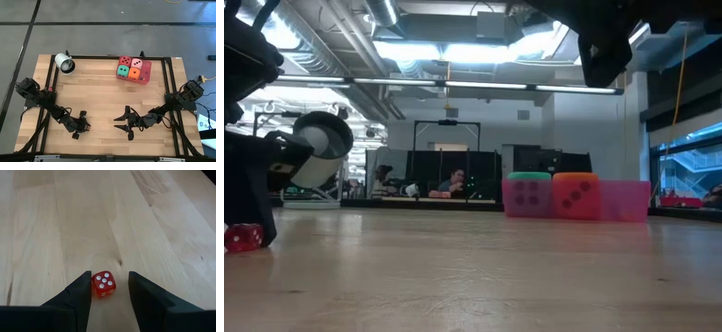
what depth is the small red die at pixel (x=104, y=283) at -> 4.5 in
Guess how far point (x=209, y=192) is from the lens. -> 7.9 in
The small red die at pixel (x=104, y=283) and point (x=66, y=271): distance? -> 1.5 in
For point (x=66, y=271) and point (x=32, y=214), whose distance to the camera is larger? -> point (x=32, y=214)
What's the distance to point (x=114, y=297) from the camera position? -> 4.8 in
